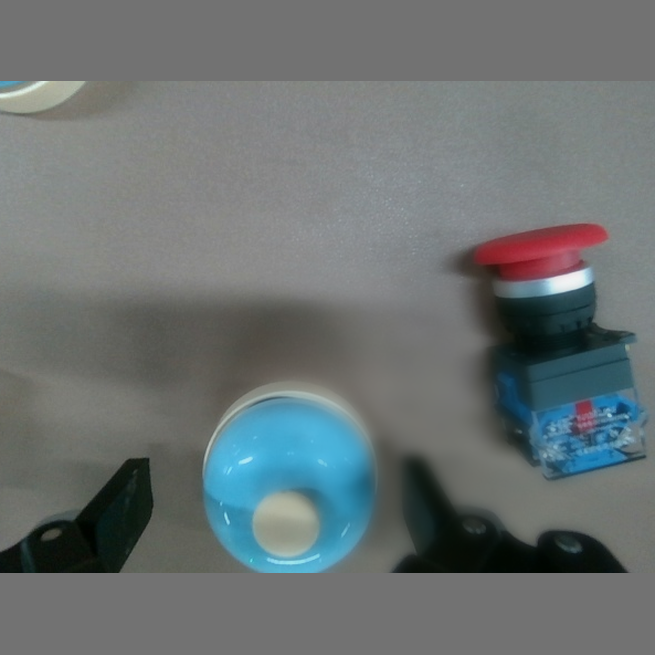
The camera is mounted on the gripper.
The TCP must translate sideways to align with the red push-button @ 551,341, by 9 cm right.
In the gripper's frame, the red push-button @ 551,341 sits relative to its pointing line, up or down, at 5 cm up.
